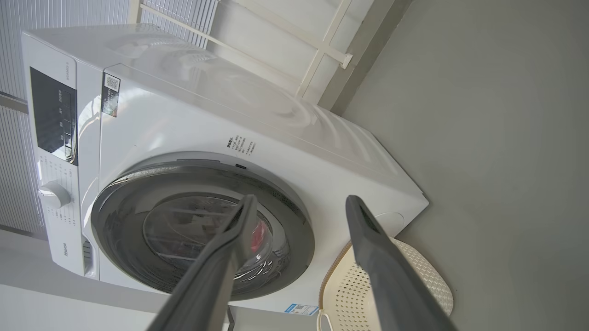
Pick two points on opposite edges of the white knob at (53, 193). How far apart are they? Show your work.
Real size ≈ 5.5 cm
Endpoints: (48, 182), (60, 207)
Size in the image = √((60 − 48)² + (207 − 182)²) = 28 px
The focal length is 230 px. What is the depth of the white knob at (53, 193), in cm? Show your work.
Distance from the camera = focal length × real size ÷ size in the image = 230 × 5.5 ÷ 28 = 45.2 cm
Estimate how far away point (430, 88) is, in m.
0.713
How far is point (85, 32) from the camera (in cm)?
40.5
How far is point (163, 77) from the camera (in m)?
0.398
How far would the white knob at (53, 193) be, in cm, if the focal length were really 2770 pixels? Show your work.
Distance from the camera = focal length × real size ÷ size in the image = 2770 × 5.5 ÷ 28 = 544.1 cm
